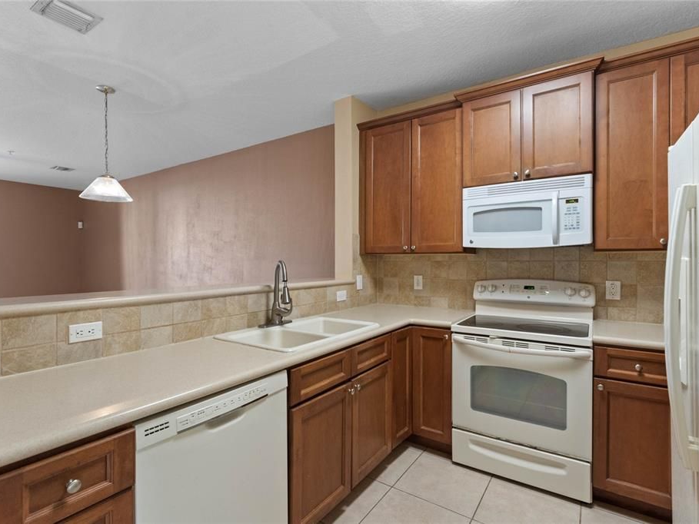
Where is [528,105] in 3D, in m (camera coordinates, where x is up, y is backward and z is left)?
(0.94, -2.26, -1.08)

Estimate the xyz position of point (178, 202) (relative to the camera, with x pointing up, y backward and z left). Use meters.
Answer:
(0.83, -5.20, 2.37)

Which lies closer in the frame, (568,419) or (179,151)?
(568,419)

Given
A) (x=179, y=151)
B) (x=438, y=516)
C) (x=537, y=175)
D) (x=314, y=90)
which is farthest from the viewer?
(x=179, y=151)

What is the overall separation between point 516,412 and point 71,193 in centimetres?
799

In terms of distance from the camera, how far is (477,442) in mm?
2207

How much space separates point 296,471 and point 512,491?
4.19 ft

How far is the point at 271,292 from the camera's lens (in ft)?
7.27

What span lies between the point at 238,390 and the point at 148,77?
2.49 m

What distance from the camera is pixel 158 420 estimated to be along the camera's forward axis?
3.61 ft

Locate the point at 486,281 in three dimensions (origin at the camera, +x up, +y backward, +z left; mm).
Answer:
(-137, -2644, -963)

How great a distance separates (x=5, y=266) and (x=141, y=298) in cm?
632

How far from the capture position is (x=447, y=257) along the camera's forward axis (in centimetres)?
287

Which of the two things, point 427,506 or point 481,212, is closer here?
point 427,506

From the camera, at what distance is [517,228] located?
90.0 inches

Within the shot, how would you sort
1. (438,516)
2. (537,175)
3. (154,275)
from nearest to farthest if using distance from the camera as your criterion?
(438,516), (537,175), (154,275)

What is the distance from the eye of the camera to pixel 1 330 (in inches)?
50.6

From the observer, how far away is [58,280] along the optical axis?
6.70m

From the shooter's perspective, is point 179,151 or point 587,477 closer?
point 587,477

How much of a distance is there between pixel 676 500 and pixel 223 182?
15.2ft

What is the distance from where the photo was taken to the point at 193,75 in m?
2.64

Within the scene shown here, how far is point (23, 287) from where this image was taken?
6.26 m

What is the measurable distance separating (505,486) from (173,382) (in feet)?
6.18
